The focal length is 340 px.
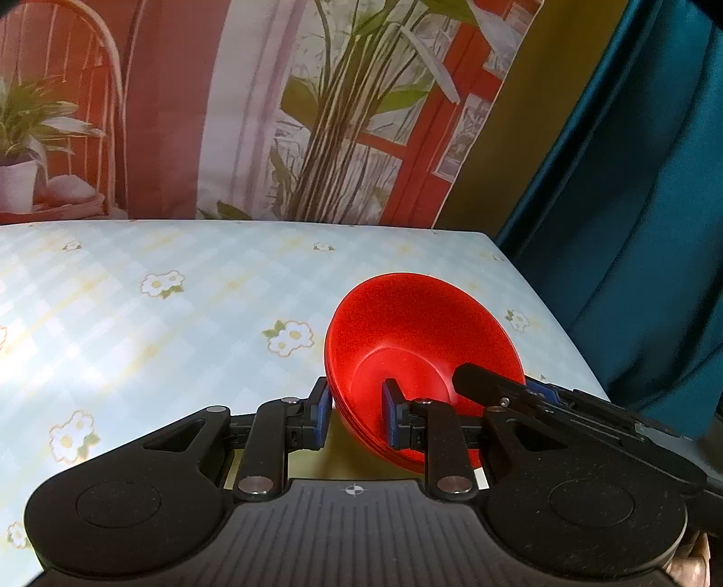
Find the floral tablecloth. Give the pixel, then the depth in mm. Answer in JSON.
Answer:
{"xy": [190, 307], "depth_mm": 264}

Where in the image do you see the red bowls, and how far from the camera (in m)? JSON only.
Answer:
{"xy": [420, 343], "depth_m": 0.198}

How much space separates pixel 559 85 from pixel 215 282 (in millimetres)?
592

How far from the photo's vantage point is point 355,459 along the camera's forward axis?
8.23 inches

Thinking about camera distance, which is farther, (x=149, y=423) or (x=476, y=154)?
(x=476, y=154)

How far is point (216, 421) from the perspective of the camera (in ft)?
0.273

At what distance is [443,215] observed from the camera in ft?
1.747

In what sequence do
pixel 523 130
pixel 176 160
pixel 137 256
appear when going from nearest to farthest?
pixel 137 256 → pixel 176 160 → pixel 523 130

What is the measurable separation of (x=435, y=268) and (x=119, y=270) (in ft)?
1.193

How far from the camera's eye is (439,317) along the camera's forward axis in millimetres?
196

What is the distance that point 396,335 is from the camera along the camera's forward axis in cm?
19.4

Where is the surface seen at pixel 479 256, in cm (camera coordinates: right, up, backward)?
(19.1, 7.4, -49.4)

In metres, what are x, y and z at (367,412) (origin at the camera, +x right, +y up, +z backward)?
(0.006, -0.053, -0.161)

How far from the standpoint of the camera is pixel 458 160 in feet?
1.498

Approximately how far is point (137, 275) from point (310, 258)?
0.599ft

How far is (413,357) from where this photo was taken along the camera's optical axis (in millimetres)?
195

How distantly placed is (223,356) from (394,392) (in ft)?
0.546

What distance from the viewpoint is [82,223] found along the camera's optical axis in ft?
0.958

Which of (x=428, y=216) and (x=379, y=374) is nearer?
(x=379, y=374)
